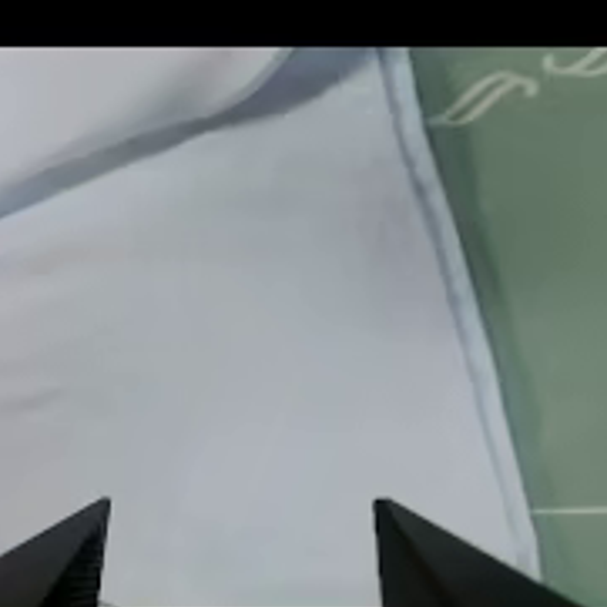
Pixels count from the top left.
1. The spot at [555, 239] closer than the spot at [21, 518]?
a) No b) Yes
b)
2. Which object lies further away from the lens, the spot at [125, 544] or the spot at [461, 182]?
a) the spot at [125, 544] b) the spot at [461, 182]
a)
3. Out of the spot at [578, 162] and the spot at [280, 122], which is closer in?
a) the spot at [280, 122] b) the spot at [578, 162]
b)
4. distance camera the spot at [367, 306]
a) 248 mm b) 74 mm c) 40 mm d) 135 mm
a)
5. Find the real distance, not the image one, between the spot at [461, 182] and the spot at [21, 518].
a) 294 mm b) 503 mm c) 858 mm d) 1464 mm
a)
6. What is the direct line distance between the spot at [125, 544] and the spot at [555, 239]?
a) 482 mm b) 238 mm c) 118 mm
b)
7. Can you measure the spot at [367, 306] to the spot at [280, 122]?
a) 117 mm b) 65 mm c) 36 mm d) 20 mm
b)
